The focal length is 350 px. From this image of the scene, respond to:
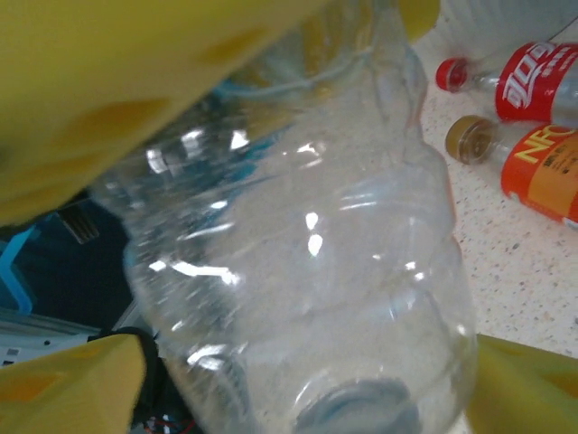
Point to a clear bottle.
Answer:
[299,272]

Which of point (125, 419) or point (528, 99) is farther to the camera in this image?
point (528, 99)

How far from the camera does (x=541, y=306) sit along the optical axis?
0.241 metres

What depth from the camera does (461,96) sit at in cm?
36.3

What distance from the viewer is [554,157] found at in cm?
21.7

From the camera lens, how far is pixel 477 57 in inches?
13.07

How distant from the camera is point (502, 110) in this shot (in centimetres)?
27.8

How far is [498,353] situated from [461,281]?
22.8 cm

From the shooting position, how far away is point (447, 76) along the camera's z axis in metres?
0.331

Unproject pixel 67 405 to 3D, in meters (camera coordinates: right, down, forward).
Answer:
(-0.039, 0.033, 0.062)

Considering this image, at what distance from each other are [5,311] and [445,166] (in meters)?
0.704

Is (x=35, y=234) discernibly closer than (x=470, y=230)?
No

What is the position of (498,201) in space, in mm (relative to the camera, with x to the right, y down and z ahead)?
(172, -16, 291)

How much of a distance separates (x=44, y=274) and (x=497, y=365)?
28.14 inches

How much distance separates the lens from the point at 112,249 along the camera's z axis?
653mm

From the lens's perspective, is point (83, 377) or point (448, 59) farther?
point (448, 59)

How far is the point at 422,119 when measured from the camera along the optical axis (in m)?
0.386

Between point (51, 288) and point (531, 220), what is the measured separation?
722mm
